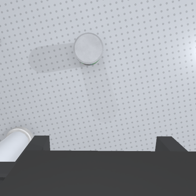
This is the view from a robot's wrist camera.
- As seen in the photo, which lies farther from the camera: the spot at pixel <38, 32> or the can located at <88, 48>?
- the spot at pixel <38, 32>
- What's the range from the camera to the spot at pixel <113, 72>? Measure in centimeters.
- about 47.8 cm
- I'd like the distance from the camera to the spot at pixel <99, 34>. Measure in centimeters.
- about 45.5 cm
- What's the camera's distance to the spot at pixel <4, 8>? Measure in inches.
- about 16.8 in
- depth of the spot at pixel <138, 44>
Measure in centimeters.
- about 46.7 cm
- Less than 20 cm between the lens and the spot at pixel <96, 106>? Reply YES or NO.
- NO
